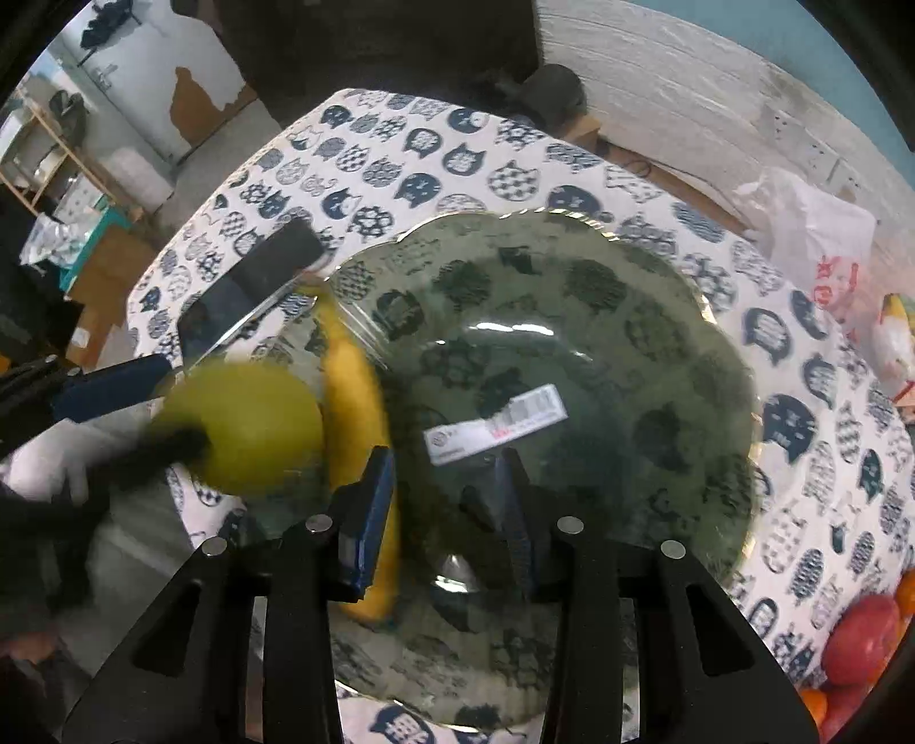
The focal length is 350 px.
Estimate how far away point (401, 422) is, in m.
0.198
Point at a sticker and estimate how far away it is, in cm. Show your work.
Location: (535, 409)
Edges: (427, 451), (560, 400)
Apparent size = sqrt((560 - 427)^2 + (451 - 400)^2) = 142 px
Actual size ≈ 7.6 cm
Distance = focal length * actual size / apparent size = 350 * 7.6 / 142 = 18.7 cm
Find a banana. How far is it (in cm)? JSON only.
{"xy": [354, 406], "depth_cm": 15.3}
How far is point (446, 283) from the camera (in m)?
0.225
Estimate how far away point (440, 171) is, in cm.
25.5
